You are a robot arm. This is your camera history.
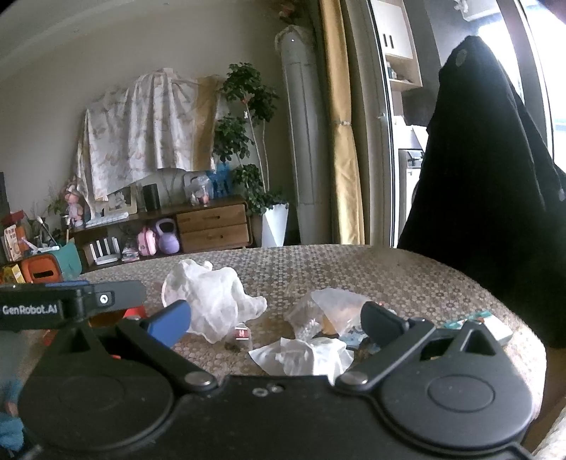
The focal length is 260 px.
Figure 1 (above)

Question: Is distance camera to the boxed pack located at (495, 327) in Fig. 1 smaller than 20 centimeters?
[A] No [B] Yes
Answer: A

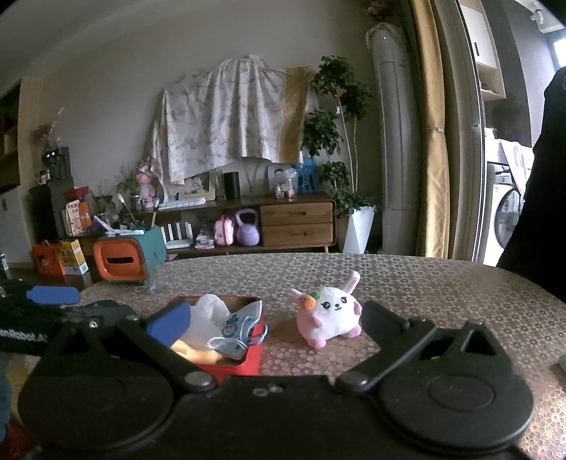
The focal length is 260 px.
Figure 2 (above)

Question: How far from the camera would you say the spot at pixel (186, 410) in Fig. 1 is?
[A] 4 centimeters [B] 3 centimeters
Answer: A

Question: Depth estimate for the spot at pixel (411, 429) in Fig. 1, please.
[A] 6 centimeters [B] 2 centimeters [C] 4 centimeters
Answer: C

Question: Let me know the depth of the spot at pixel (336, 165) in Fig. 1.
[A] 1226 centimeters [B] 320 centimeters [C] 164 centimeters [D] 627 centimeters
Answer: C

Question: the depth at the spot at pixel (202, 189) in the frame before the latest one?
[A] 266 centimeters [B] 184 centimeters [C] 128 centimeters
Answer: B

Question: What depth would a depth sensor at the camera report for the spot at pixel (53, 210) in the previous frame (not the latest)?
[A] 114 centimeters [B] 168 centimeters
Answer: B

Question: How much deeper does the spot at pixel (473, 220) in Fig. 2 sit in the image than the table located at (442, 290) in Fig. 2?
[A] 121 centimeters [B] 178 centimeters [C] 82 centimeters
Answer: C

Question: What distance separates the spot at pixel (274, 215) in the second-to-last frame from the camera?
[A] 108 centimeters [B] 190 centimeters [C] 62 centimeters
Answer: B

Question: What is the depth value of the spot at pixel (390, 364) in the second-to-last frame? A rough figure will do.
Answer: 6 centimeters

